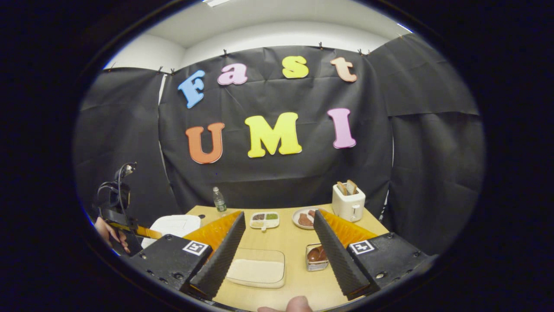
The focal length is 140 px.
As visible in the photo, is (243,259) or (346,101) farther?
(346,101)

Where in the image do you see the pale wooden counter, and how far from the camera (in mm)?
(294, 242), 483 mm

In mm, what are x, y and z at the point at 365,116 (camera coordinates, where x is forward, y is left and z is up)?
(841, -653, 361)

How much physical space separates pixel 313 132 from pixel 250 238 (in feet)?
2.581

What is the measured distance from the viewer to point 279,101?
2.856 feet

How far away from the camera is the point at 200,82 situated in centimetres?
79.5

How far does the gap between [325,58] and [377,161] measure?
3.386 ft

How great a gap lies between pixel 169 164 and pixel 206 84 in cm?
74.7

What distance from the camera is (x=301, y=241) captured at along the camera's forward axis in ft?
1.606

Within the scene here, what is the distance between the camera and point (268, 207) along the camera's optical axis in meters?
0.903

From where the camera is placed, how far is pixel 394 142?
2.584 ft

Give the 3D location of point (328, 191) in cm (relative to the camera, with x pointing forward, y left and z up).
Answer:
(89.2, -35.0, -25.7)

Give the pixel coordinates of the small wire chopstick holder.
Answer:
(316, 260)

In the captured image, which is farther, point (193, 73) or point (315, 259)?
point (193, 73)

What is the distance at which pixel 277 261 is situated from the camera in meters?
0.375

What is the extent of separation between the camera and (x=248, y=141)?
2.917ft

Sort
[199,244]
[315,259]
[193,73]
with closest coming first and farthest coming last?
[199,244], [315,259], [193,73]

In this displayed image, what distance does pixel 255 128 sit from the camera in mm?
887

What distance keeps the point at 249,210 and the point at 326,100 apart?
990mm
